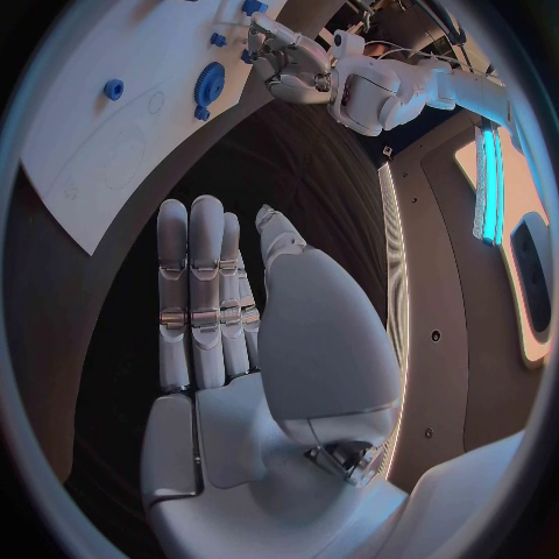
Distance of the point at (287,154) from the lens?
82.4cm
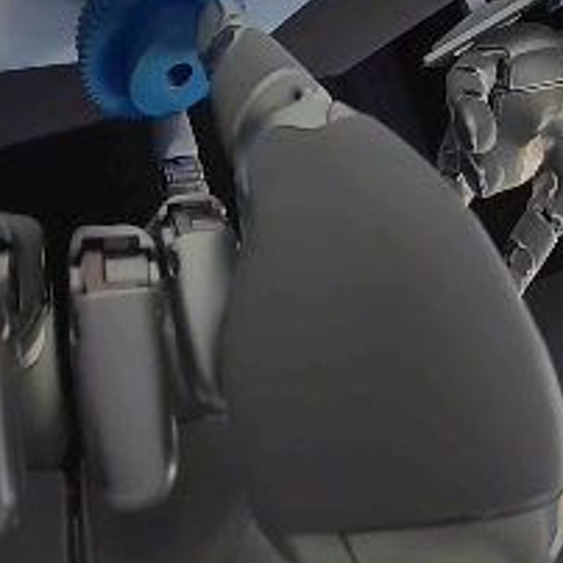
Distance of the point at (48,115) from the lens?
19.5cm
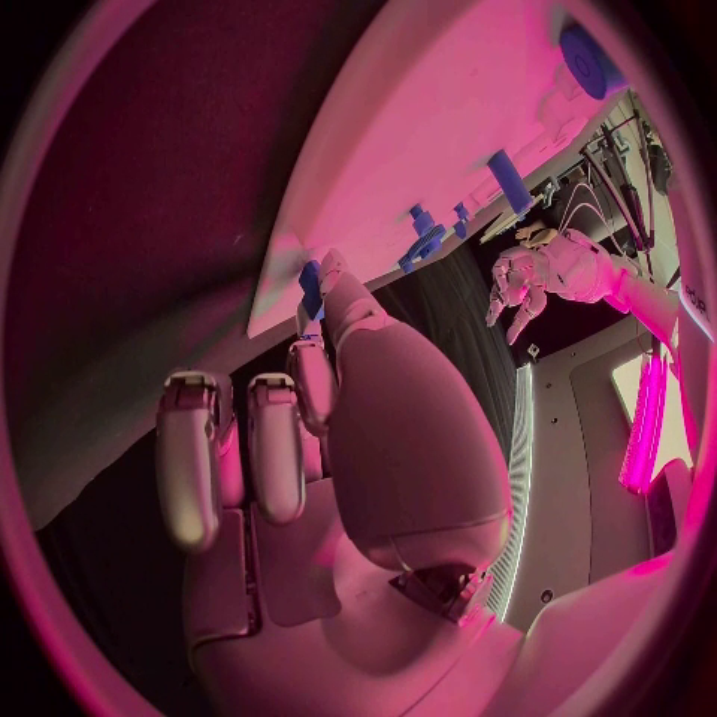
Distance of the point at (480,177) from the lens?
12.4cm
